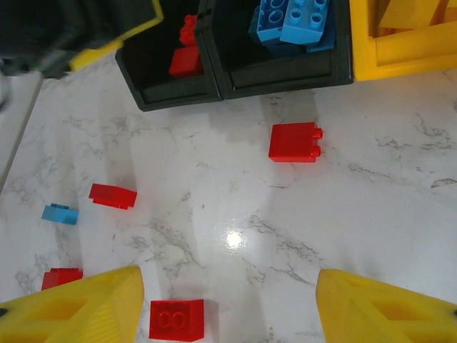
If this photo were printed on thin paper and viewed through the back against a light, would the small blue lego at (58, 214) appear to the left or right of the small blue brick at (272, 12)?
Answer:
Right.
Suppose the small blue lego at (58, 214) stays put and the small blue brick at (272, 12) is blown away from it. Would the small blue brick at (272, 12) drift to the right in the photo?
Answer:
Yes.
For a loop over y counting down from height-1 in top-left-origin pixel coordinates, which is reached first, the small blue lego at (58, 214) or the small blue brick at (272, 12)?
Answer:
The small blue lego.
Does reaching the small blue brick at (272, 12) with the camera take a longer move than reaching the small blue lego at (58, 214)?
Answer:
No.
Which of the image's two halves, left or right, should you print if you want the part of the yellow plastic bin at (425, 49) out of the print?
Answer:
Left.
